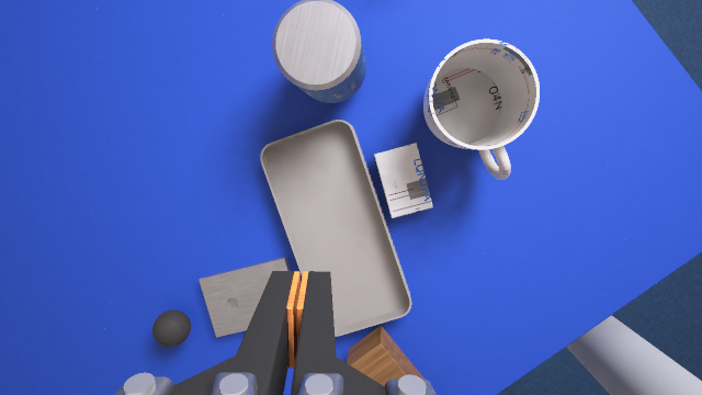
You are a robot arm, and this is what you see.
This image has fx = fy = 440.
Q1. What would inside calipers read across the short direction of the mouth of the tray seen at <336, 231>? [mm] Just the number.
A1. 99

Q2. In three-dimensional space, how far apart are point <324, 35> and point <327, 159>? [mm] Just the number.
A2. 149

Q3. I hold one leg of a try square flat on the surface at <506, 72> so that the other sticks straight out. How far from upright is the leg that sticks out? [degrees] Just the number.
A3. 88

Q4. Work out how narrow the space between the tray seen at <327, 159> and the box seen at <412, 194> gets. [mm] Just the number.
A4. 8

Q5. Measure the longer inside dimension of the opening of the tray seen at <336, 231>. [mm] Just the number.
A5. 216

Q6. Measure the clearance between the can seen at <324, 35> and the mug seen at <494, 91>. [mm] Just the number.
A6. 62

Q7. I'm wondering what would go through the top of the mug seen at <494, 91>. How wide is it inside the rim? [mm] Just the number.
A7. 84

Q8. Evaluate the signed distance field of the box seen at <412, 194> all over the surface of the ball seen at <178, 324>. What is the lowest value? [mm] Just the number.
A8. 255

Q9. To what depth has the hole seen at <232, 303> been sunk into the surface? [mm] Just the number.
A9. 6

